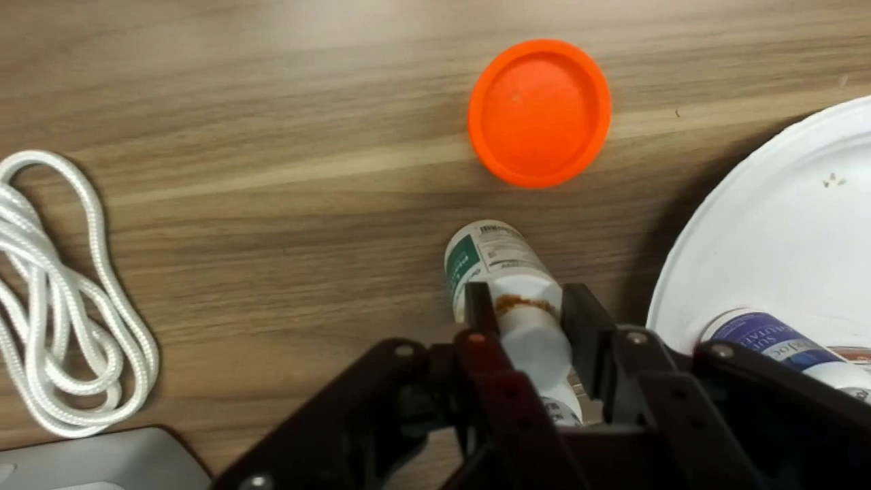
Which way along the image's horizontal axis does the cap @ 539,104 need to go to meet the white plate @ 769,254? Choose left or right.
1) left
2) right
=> 2
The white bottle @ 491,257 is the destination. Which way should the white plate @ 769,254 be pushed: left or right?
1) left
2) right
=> 1
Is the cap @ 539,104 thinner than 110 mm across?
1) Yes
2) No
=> 1
